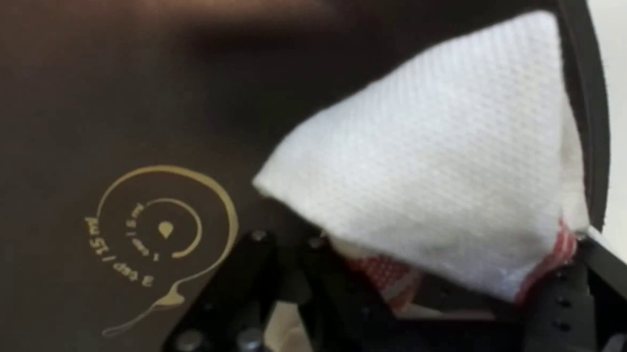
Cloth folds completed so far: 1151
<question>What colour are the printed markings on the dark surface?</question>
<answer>Gold</answer>
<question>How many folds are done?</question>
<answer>1151 folds</answer>
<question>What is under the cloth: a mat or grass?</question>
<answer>Mat</answer>
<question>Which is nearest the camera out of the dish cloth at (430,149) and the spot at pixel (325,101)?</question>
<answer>The dish cloth at (430,149)</answer>
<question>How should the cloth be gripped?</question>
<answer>Pinch a fold of the fabric firmly so it doesn't slip out.</answer>
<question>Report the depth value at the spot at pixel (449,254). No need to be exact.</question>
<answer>Approximately 0.11 m</answer>
